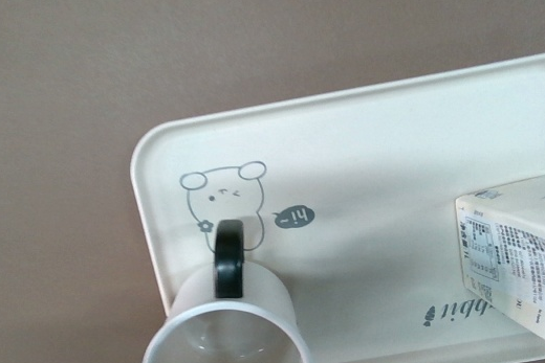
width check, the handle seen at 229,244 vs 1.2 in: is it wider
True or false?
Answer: false
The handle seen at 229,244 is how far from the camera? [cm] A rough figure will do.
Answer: That's 22 cm.
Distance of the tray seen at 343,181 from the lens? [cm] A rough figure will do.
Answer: Somewhere near 28 cm.
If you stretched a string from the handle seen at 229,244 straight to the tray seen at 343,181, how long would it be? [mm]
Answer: Straight line: 103 mm.
